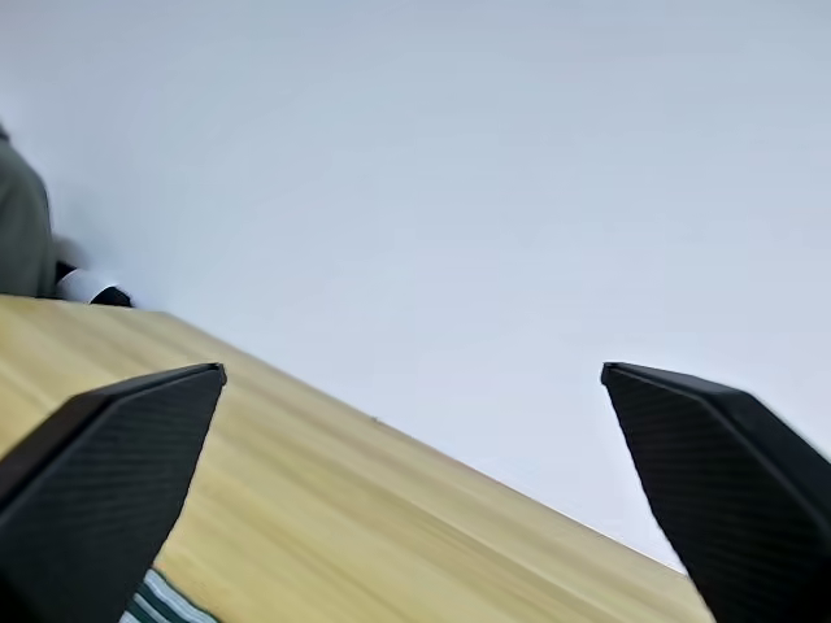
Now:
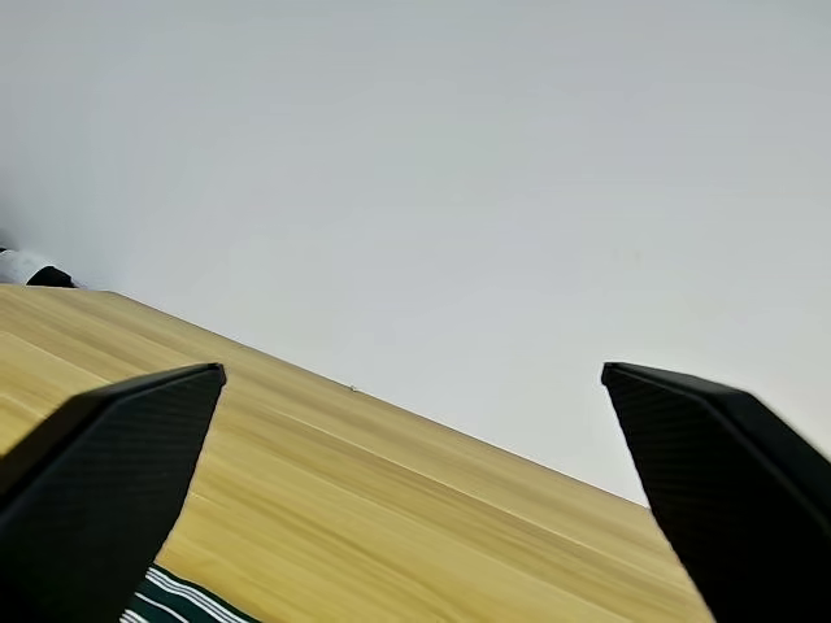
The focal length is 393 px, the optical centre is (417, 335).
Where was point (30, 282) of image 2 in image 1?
[93, 301]
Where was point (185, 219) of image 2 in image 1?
[234, 250]
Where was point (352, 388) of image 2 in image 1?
[376, 419]
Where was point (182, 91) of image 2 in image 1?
[241, 135]
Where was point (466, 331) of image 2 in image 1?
[490, 372]
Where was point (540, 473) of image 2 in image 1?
[560, 523]
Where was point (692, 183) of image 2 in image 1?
[727, 239]
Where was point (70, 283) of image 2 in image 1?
[129, 304]
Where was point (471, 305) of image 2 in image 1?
[497, 346]
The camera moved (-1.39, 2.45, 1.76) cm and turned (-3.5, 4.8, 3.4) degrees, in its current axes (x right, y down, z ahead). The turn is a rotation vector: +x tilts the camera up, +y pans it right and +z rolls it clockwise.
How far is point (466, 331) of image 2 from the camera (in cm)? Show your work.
In image 1: (490, 372)
Lens distortion: small
Without the rotation = (490, 372) rotated by (3.5, -4.8, -3.4) degrees = (458, 344)
Shift in y = 344 - 331 = 13 px
Pixels from centre = 344 - 335 = 9 px
Depth = (focal length · move down - pixels from centre · move ahead) / shift = (393 · 2.45 - 9 · 1.76) / 13 = (962.85 - 15.84) / 13 = 947.01 / 13 = 72.8 cm
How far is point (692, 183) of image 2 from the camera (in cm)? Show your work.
In image 1: (727, 239)
Lens distortion: small
Without the rotation = (727, 239) rotated by (3.5, -4.8, -3.4) degrees = (675, 203)
Shift in y = 203 - 183 = 20 px
Pixels from centre = 203 - 335 = -132 px
Depth = (focal length · move down - pixels from centre · move ahead) / shift = (393 · 2.45 - (-132) · 1.76) / 20 = (962.85 - (-232.32)) / 20 = 1195.17 / 20 = 59.8 cm
